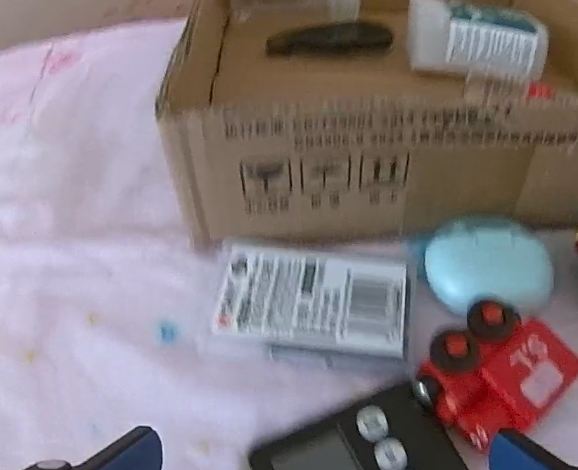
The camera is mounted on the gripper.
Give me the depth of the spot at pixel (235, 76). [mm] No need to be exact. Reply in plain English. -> Around 320 mm.
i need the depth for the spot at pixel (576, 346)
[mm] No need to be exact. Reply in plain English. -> I'd say 199 mm.
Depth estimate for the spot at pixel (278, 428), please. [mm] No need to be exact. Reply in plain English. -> Its depth is about 183 mm.
